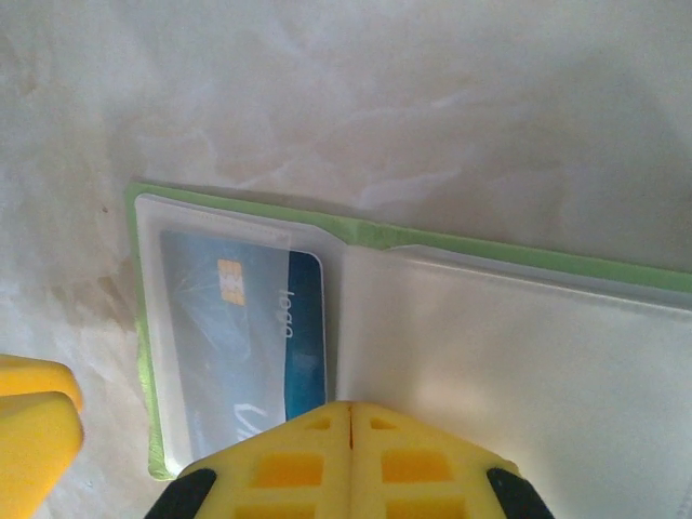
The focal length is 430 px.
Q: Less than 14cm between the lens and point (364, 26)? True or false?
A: true
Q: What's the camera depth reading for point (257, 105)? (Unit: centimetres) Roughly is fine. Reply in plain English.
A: I'd say 9cm.
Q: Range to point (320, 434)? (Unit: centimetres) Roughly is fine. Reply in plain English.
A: Point (320, 434) sits about 7cm away.
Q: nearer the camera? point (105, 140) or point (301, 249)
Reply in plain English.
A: I'd say point (301, 249).
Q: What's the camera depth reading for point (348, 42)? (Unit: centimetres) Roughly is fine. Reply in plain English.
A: 8cm, roughly.
